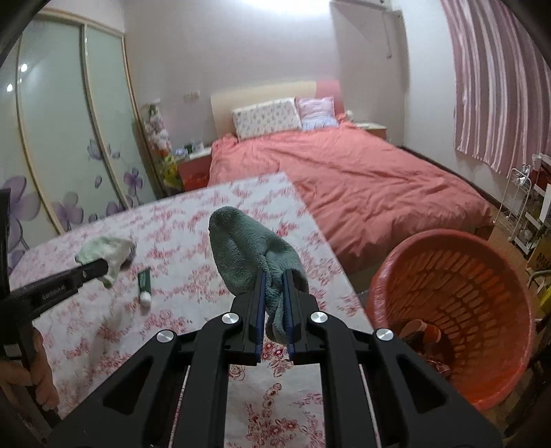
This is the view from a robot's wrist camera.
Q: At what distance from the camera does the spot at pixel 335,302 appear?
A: Approximately 0.7 ft.
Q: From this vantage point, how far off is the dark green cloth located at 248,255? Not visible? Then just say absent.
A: Estimated at 0.4 ft.
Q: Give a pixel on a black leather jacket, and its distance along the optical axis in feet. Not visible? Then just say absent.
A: absent
